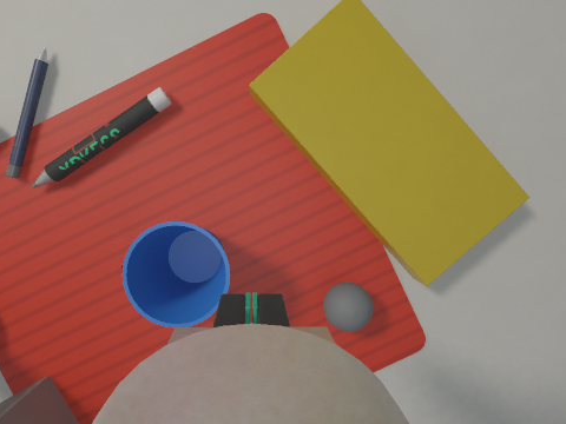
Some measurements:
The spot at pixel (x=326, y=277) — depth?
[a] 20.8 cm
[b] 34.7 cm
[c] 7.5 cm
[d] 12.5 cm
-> b
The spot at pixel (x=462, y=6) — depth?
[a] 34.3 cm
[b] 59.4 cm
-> a
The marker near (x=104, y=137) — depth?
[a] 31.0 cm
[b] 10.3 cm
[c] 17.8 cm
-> a
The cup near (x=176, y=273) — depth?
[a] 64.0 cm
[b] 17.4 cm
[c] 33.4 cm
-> c
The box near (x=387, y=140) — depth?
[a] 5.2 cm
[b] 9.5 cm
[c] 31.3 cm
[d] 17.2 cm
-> c
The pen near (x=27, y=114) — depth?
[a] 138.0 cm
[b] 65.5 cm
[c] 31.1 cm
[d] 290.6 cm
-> c
